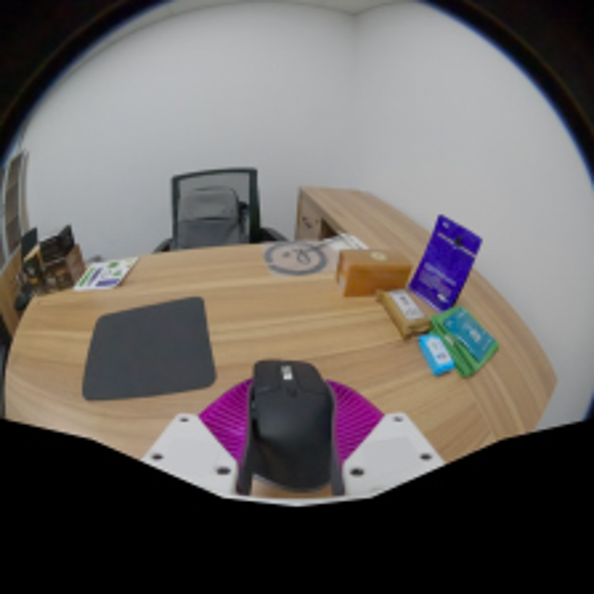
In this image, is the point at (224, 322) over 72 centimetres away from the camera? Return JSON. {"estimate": false}
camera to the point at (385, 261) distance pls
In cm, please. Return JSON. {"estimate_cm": 45.8}
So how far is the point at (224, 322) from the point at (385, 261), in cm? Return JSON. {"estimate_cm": 34.2}
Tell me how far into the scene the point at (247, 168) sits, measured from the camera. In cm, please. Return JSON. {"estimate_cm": 99.4}
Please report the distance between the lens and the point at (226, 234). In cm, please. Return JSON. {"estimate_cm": 91.8}
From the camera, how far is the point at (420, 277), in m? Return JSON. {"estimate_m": 0.493}
